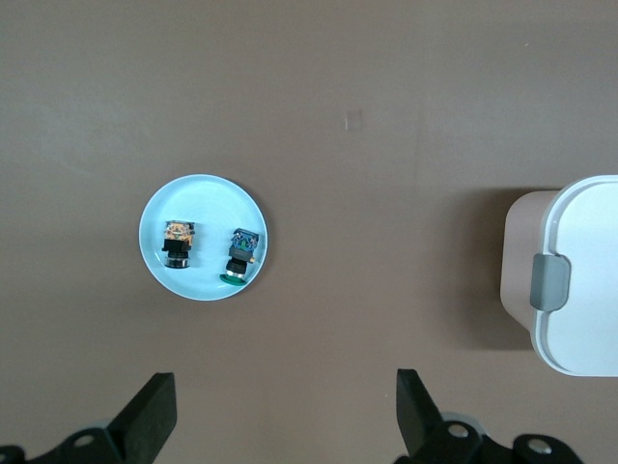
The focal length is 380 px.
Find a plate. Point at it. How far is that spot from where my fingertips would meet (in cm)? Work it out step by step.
Where the fingertips would meet: at (288, 377), depth: about 16.4 cm
Plate: at (210, 202), depth: about 54.6 cm
Ahead = object depth - fingertip depth = 54.6 - 16.4 = 38.2 cm
Right of the fingertips: about -13.7 cm
Down from the fingertips: about -11.1 cm
Total distance = sqrt(ahead^2 + right^2 + down^2) = sqrt(38.2^2 + (-13.7)^2 + (-11.1)^2) = 42.1 cm
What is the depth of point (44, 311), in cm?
57.0
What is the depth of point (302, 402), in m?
0.60
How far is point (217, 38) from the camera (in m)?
0.52
